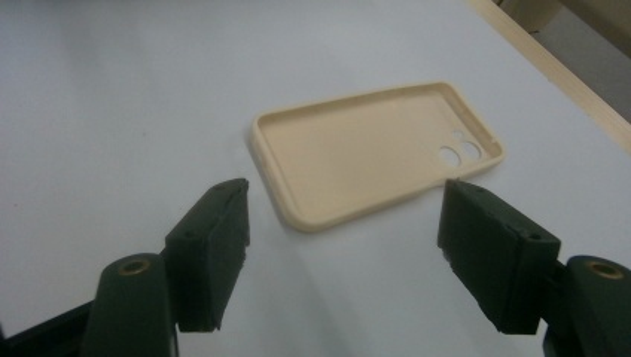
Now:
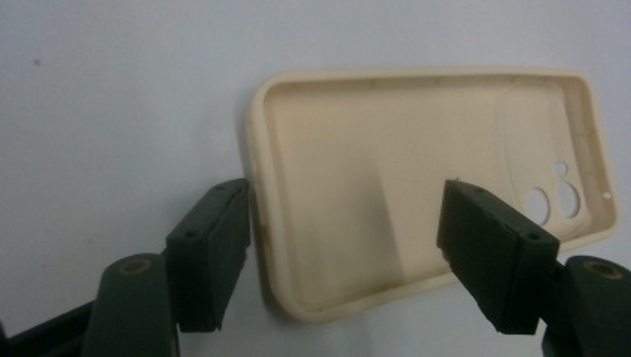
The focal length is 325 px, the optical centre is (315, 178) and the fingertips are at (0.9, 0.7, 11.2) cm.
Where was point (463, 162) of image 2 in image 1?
[389, 142]
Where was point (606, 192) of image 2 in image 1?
[492, 139]
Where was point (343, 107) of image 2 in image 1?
[303, 126]
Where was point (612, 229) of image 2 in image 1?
[502, 155]
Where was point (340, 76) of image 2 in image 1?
[296, 107]
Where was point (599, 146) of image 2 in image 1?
[473, 113]
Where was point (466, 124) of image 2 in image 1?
[383, 121]
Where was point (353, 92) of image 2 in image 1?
[307, 117]
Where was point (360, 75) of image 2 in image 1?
[307, 104]
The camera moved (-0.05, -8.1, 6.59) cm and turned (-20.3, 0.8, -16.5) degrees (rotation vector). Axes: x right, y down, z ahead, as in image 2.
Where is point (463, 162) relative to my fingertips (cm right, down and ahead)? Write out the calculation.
In image 1: (389, 142)
Lens distortion: small
With the camera's turn undone = (389, 142) rotated by (20.3, -0.8, 16.5) degrees = (417, 43)
Parallax in y = 43 - 162 = -119 px
Pixels from centre = 43 - 178 = -135 px
Depth = (focal length × move down - pixels from centre × move ahead) / parallax = (325 × (-8.1) - (-135) × 6.59) / (-119) = (-2632.5 - (-889.65)) / (-119) = -1742.85 / (-119) = 14.6 cm
Right of the camera = (x - centre x) × depth / focal length = (463 - 315) × 14.6 / 325 = 6.6 cm
Down from the camera = (y - centre y) × depth / focal length = (162 - 178) × 14.6 / 325 = -0.7 cm
From the fingertips = (right, down, depth) - fingertips = (6.6, -0.7, 14.6) - (0.9, 0.7, 11.2) = (5.7, -1.4, 3.4) cm
If I closed now, would that point be between the fingertips? no
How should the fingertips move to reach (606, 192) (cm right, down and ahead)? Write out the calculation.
In image 1: (492, 139)
Lens distortion: small
With the camera's turn undone = (492, 139) rotated by (20.3, -0.8, 16.5) degrees = (522, 73)
Parallax in y = 73 - 192 = -119 px
Pixels from centre = 73 - 178 = -105 px
Depth = (focal length × move down - pixels from centre × move ahead) / parallax = (325 × (-8.1) - (-105) × 6.59) / (-119) = (-2632.5 - (-691.95)) / (-119) = -1940.55 / (-119) = 16.3 cm
Right of the camera ≈ 14.8 cm
Down from the camera ≈ 0.7 cm
From the fingertips = (right, down, depth) - fingertips = (14.8, 0.7, 16.3) - (0.9, 0.7, 11.2) = (13.9, 0.0, 5.1) cm
If I closed now, would that point be between the fingertips? no
